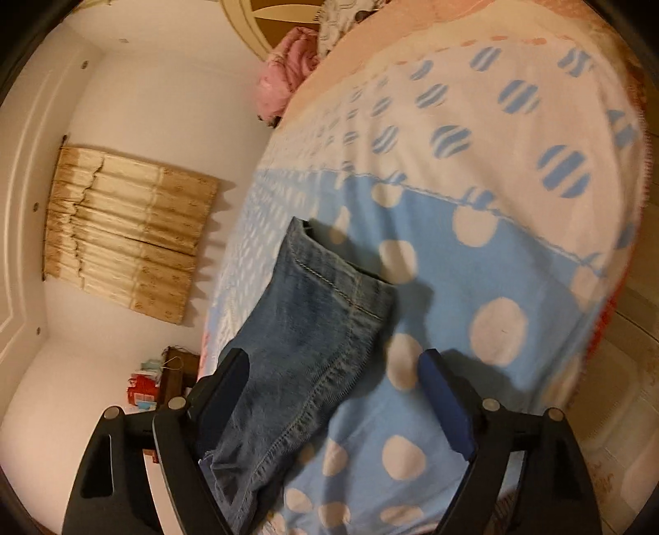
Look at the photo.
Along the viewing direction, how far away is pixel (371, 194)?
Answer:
about 19.4 centimeters
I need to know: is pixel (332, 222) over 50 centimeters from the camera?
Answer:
no
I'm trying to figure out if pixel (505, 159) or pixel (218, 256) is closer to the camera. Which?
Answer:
pixel (505, 159)
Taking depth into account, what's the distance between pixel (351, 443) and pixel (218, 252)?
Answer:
about 247.1 centimeters
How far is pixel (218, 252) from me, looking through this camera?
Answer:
about 229.9 centimeters
